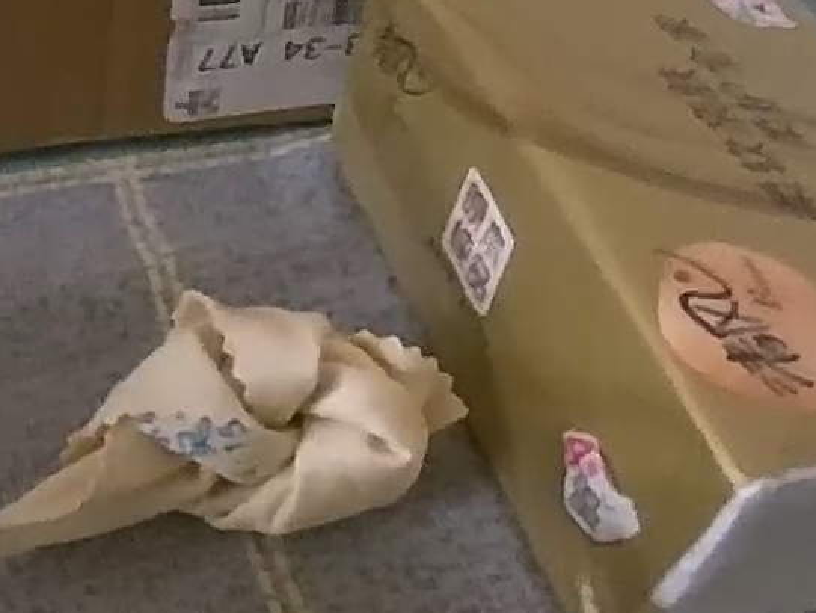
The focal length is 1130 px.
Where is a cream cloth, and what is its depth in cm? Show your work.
Pixel: (264, 420)
Endpoints: (197, 294), (219, 527)
Size in pixels = sqrt((219 - 197)**2 + (527 - 294)**2) = 234 px
Actual size ~ 3.7 cm
Depth = focal length * actual size / size in pixels = 1130 * 3.7 / 234 = 17.9 cm
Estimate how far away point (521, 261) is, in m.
0.181
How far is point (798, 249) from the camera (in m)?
0.171
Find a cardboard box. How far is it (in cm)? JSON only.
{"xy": [742, 345], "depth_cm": 15.4}
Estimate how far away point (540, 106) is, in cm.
17.9
